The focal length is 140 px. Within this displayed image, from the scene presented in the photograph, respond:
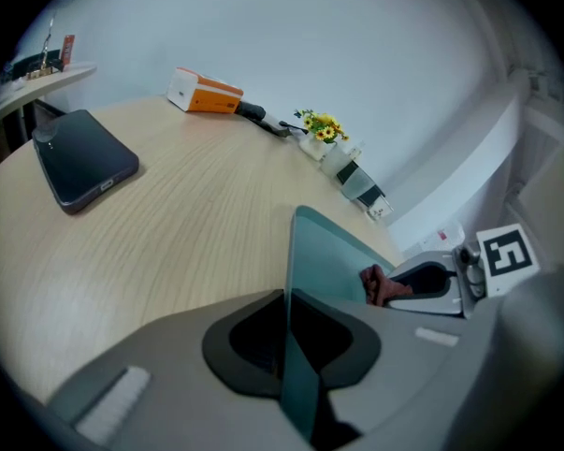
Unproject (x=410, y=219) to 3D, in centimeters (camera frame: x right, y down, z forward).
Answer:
(102.8, -4.5, 89.6)

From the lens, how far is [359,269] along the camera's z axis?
19.0 centimetres

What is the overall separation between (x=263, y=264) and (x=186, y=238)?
0.066m

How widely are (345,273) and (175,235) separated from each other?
18.6cm

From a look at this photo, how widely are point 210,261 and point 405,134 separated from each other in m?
1.245

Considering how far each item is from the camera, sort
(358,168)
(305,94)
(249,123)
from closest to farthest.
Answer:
(249,123)
(358,168)
(305,94)

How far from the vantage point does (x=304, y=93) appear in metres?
0.579

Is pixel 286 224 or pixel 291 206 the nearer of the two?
pixel 286 224

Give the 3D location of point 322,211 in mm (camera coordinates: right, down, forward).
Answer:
(75, -25, 255)

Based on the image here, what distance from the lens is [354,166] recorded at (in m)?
0.505

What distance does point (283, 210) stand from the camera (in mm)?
188

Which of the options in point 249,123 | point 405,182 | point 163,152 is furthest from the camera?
point 405,182

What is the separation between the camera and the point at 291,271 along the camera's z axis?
0.420ft

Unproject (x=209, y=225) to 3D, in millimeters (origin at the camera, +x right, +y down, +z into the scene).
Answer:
(-62, 0, 113)

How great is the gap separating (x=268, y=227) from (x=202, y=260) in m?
0.076

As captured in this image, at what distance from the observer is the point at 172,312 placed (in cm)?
6.4

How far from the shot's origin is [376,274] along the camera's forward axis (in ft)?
0.527

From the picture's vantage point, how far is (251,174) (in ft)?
0.635

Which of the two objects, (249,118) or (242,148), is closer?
(242,148)

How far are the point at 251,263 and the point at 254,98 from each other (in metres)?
0.877

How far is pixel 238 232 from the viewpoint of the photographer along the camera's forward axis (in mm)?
126

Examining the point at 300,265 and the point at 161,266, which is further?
the point at 300,265

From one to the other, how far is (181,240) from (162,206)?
3.5 centimetres
